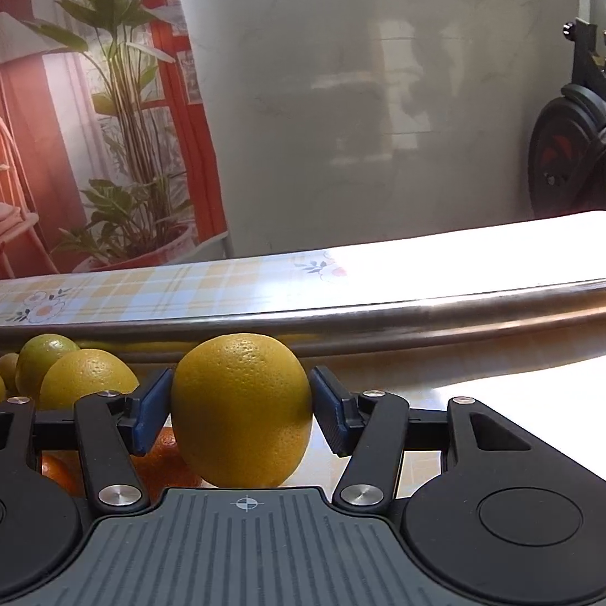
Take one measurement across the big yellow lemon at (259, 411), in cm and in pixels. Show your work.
Physical size ≈ 4.3 cm
Edge pixels: (171, 411), (311, 411)
Size in pixels = 311 - 171 = 140 px
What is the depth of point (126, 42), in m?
0.836
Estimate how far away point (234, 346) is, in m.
0.127
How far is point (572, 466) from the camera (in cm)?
5.2
